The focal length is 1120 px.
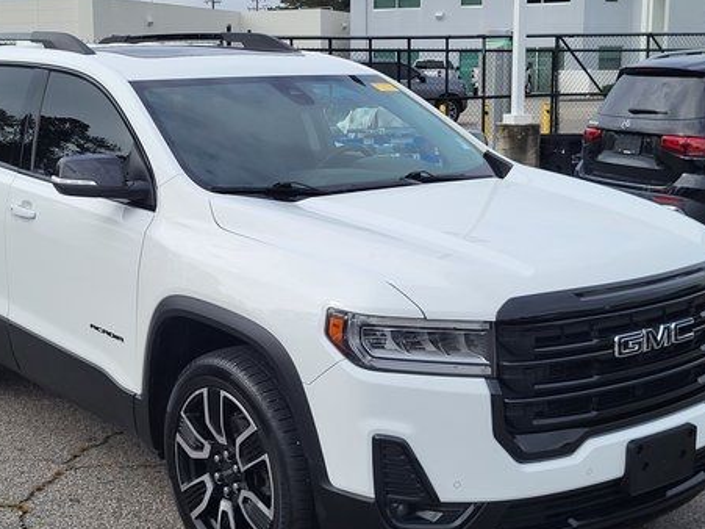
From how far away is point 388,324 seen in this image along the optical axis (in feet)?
10.7

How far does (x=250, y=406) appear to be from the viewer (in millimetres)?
3542

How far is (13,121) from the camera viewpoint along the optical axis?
5.16 metres

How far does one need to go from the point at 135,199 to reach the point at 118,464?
1.41 metres

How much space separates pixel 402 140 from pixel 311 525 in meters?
2.00

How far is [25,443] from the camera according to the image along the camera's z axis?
5211mm

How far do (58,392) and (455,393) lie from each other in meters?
2.21

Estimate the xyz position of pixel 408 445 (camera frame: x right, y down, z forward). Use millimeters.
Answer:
(161, 517, 3193)

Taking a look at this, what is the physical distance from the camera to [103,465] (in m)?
4.93

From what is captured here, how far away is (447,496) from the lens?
10.5 feet

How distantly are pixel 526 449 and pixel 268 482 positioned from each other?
0.87 m

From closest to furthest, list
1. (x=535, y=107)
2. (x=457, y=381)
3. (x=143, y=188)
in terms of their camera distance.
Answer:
(x=457, y=381) → (x=143, y=188) → (x=535, y=107)

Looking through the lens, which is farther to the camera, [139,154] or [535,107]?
[535,107]

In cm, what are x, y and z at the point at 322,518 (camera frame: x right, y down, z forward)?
(-9, 77, 337)

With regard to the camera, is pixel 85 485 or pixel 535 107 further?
pixel 535 107

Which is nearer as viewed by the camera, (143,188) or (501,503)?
(501,503)

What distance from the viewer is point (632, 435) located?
3.43 metres

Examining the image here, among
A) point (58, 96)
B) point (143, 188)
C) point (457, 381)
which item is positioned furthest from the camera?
point (58, 96)

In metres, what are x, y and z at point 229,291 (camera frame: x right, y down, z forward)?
(-0.41, 0.09, 3.65)

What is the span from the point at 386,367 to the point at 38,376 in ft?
7.26

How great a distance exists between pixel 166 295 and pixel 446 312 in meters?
1.15

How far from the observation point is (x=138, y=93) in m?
4.46

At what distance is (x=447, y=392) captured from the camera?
10.5ft
